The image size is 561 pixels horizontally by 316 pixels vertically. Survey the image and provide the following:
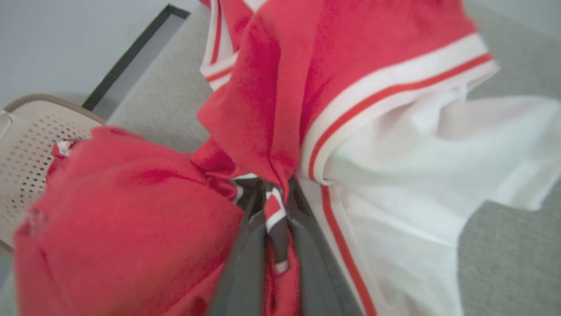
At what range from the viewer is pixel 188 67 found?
15.2cm

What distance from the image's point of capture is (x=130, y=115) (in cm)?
14.0

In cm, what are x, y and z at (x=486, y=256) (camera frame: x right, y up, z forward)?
(11.2, -5.7, 10.9)

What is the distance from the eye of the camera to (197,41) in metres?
0.161

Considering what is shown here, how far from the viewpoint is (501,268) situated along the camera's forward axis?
4.22 inches

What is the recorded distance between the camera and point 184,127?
0.445 feet

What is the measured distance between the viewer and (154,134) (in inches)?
5.30

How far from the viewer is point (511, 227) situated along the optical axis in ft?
0.371

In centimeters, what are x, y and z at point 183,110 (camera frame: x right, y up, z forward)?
(-6.2, 2.6, 13.9)

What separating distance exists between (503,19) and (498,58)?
56 mm

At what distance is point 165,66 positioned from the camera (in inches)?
5.97

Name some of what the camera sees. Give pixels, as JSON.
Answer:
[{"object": "garment", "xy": [280, 101]}]
